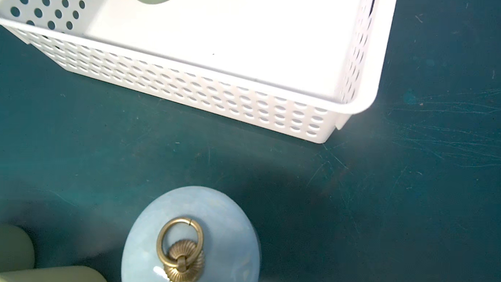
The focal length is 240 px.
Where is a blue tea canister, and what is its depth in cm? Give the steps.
Pixel: (191, 256)
Edges: (123, 256), (257, 279)
Apparent span = √((257 - 123)² + (279 - 256)²) = 136 px
Physical span ≈ 8.0 cm
Depth = focal length · physical span / apparent span = 240 · 8.0 / 136 = 14.1 cm
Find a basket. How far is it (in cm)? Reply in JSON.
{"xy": [266, 53], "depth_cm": 27.9}
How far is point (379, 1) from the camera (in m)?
0.192
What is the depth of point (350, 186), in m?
0.230
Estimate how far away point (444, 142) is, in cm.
23.3
